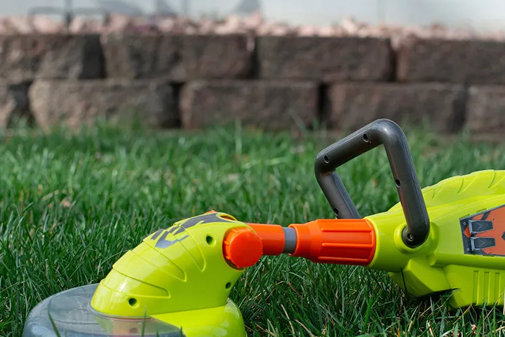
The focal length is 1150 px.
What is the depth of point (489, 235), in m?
1.129
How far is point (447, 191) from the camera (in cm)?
114.5
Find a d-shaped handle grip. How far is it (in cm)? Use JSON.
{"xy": [398, 172], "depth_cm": 104.1}
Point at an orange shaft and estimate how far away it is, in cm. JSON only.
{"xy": [304, 241], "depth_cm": 106.4}
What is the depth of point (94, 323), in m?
1.006
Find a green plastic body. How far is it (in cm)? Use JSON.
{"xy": [496, 269], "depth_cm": 113.6}
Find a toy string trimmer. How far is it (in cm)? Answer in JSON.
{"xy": [401, 242], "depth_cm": 109.0}
